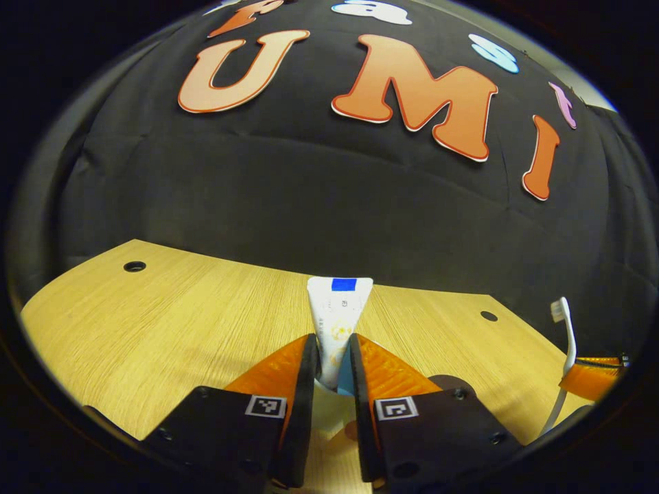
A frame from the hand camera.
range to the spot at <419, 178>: 0.435 metres
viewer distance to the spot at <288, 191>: 0.445 metres
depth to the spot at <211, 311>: 0.330 metres
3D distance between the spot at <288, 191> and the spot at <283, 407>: 0.440 metres
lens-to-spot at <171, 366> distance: 0.187 metres
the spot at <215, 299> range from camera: 0.367 metres
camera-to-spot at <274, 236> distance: 0.490 metres
